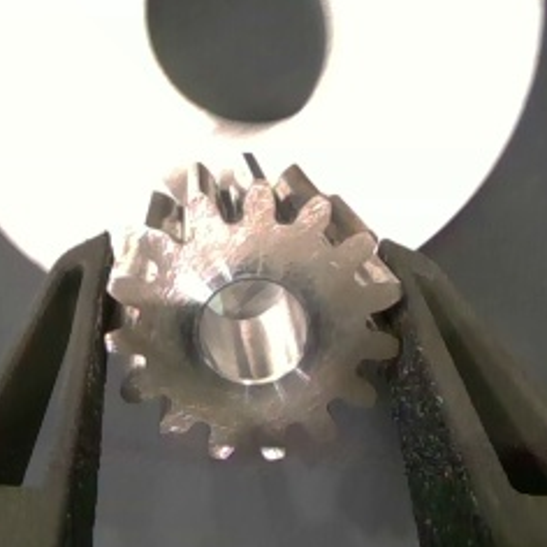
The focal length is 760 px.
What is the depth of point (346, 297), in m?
0.10
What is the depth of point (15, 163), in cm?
18.4
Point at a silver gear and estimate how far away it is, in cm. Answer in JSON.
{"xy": [253, 283], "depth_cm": 10.8}
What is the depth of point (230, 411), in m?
0.11
